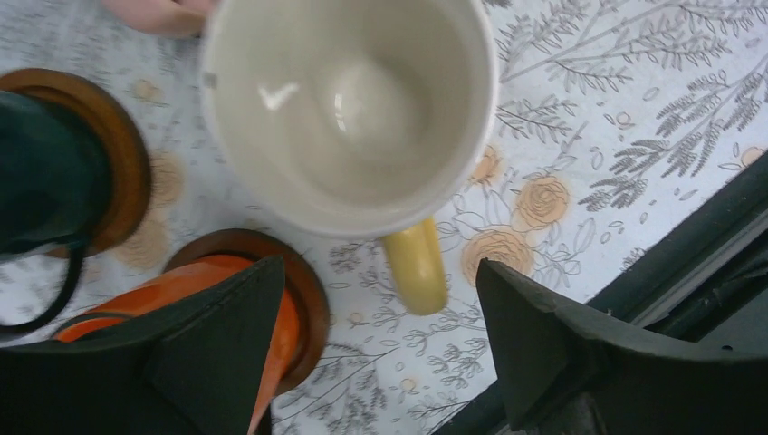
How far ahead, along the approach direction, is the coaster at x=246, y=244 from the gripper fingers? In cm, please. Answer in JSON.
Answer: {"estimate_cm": 5.2}
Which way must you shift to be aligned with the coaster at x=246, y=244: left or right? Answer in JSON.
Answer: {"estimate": "left"}
